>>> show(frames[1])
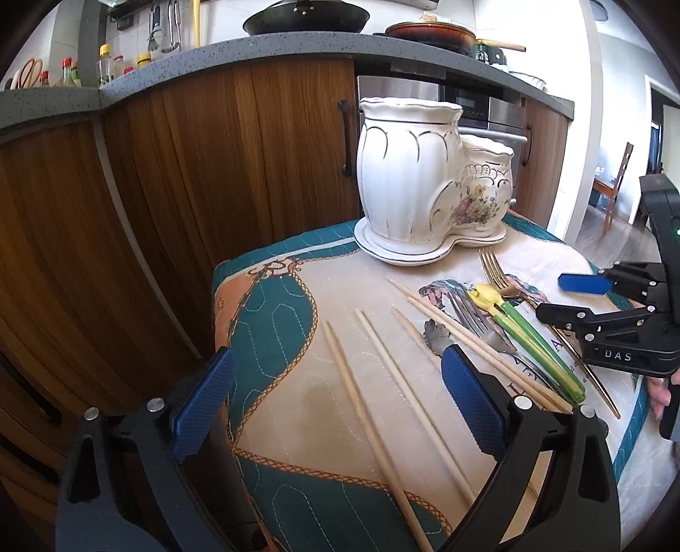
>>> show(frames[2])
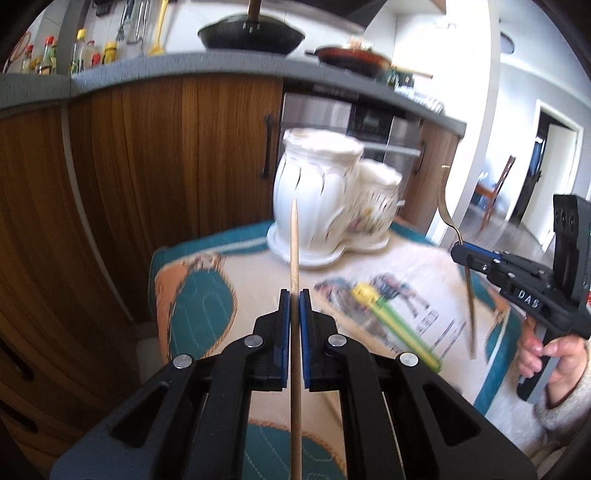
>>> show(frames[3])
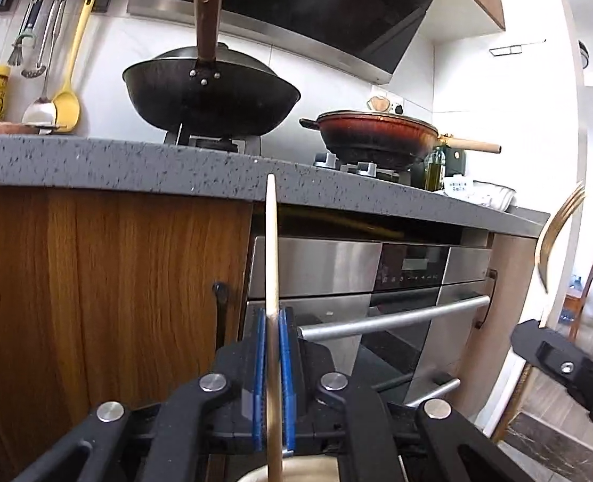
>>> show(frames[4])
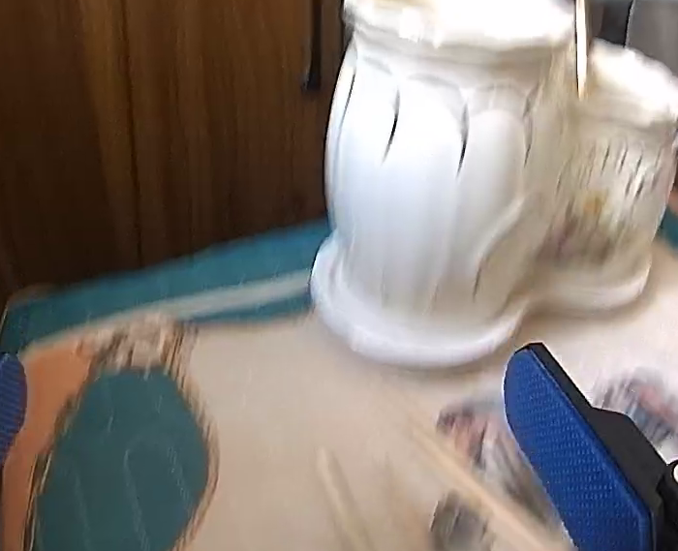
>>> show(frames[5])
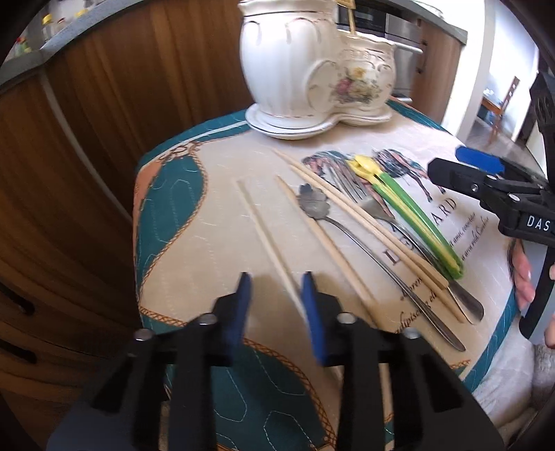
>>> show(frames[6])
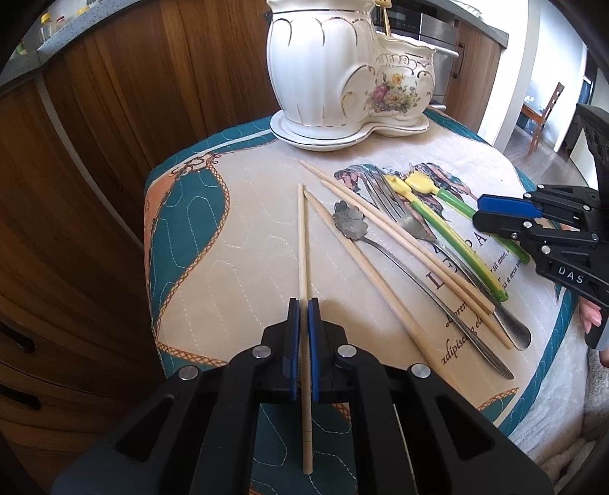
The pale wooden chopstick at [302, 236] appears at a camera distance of 15.7 centimeters.
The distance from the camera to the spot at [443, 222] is 15.5 centimeters.
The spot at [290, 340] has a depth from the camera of 8.7 centimeters.
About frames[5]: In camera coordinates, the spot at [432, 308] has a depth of 10.8 centimeters.
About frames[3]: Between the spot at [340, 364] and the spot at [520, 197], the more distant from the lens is the spot at [520, 197].
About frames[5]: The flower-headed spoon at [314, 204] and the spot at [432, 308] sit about 11.8 centimeters from each other.
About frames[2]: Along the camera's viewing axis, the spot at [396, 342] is 20.3 centimeters out.
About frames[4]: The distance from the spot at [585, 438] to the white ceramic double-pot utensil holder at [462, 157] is 11.9 centimeters.
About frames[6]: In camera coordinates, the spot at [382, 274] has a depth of 14.0 centimeters.
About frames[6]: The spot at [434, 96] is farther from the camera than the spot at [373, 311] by 44.5 centimeters.
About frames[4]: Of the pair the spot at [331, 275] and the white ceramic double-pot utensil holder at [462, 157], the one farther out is the spot at [331, 275].
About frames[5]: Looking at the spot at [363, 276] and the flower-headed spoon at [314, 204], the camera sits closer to the spot at [363, 276].
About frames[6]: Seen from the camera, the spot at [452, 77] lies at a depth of 51.9 centimeters.
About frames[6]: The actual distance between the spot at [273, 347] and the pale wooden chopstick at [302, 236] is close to 8.8 centimeters.
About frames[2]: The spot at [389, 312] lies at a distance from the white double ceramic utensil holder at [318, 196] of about 14.9 centimeters.
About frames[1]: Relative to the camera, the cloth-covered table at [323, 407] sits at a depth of 14.4 centimeters.
